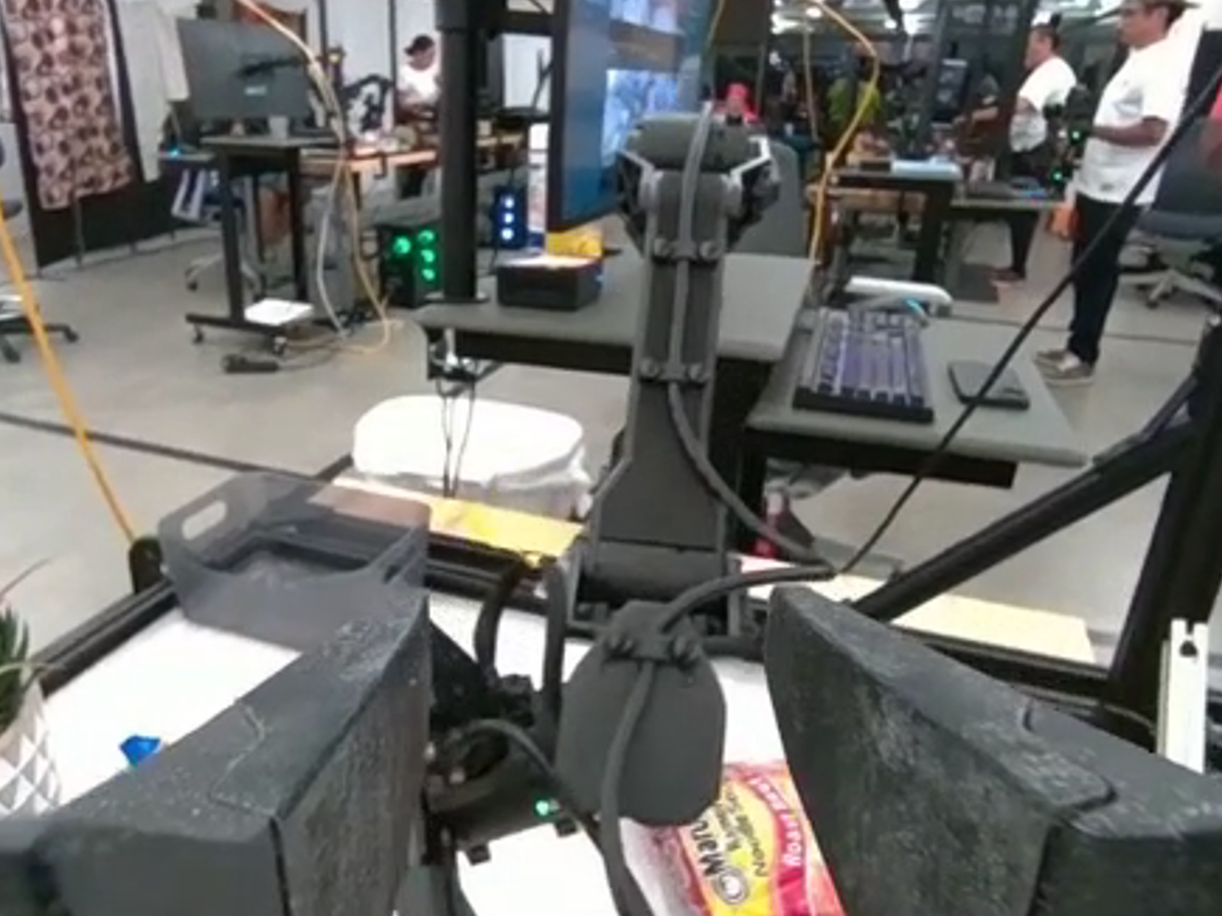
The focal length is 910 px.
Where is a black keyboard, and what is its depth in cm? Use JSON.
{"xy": [866, 355], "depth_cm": 120.5}
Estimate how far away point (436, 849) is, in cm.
35.9
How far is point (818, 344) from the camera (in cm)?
124.1
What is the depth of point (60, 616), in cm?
229.3
